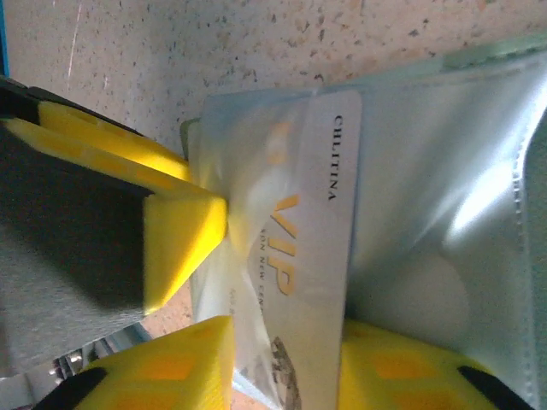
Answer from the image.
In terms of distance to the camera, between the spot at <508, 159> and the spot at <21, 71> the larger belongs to the spot at <21, 71>.
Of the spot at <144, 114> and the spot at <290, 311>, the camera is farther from the spot at <144, 114>.
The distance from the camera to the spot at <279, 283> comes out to 0.10 meters.
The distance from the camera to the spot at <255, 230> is 0.10 meters.
